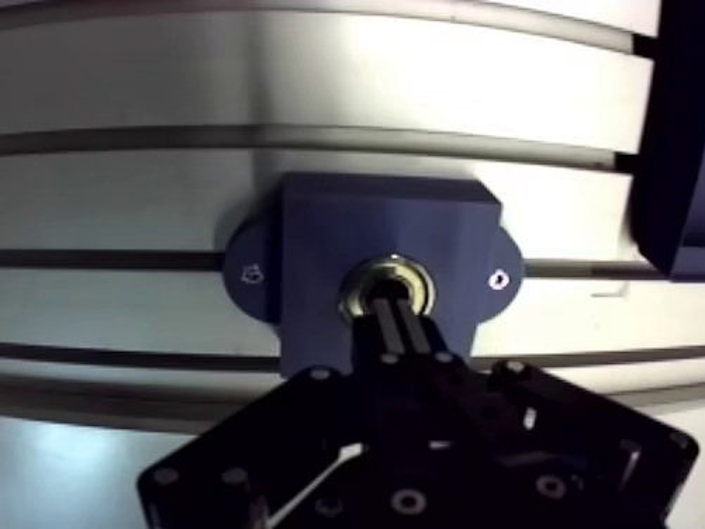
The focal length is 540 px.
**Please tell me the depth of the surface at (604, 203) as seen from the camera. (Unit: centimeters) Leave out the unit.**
21.2

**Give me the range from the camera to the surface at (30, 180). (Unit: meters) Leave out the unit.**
0.182

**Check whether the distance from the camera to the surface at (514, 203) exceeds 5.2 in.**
yep

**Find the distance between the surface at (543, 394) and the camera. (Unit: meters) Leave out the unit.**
0.124

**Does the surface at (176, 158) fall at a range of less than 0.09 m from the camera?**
nope

